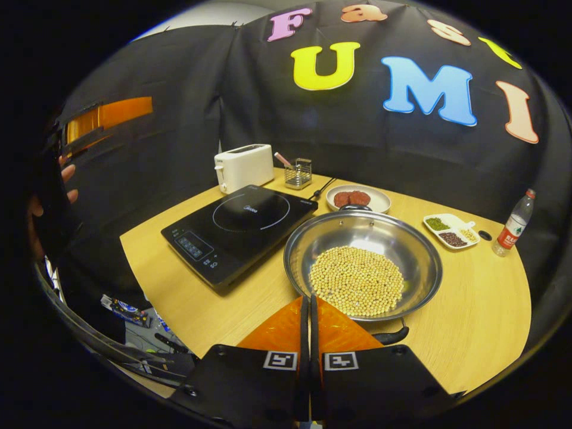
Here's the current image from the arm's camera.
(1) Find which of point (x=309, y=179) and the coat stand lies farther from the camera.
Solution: no coat stand in this image
(2) Please give distance of point (x=431, y=320) from the black induction cooktop at pixel (x=238, y=229).
Solution: 0.433 metres
(3) Point to the steel pot, then give the depth in metres.
Solution: (x=372, y=238), 0.380 metres
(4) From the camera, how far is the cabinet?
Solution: not in this picture
(5) Where in the image do you see a divided dish, and how far from the camera (in metres)?
Solution: (x=452, y=229), 0.389 metres
(6) Range to point (x=378, y=277)?
Solution: 0.305 metres
